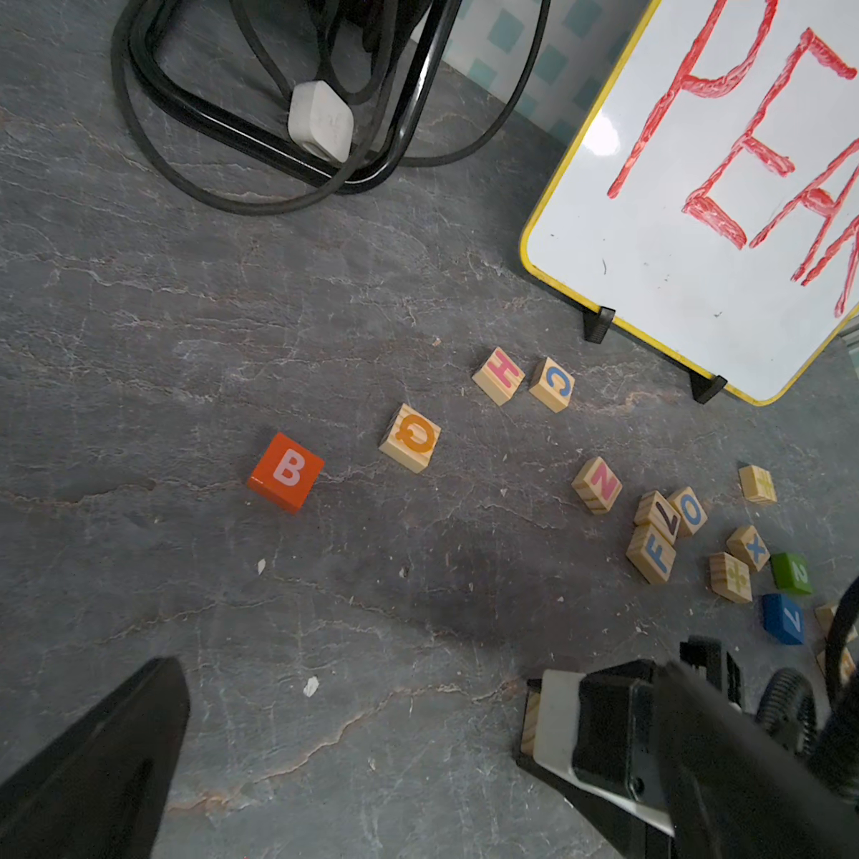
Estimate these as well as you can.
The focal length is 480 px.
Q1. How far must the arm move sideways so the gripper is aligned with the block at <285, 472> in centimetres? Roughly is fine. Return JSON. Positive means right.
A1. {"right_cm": -7}

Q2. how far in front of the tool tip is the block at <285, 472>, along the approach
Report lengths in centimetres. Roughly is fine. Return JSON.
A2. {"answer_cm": 15}

